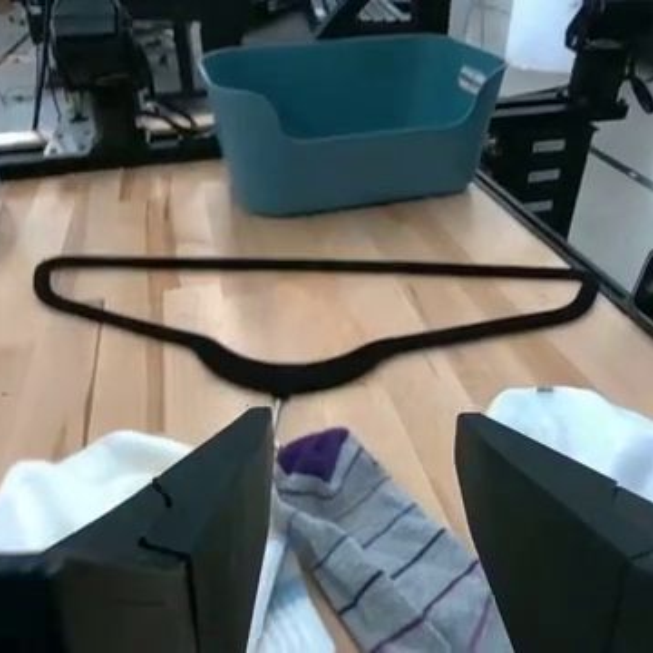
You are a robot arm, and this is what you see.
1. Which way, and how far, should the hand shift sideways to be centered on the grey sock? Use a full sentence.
The horizontal offset in the image from the tool tip to the grey sock is 2.8 centimeters right.
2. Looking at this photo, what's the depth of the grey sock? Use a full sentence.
The grey sock sits 25.8 centimeters from the camera.
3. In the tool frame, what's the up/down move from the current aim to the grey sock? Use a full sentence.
The up/down move of the end effector in its own frame that lines it up with the grey sock is 13.2 centimeters down.
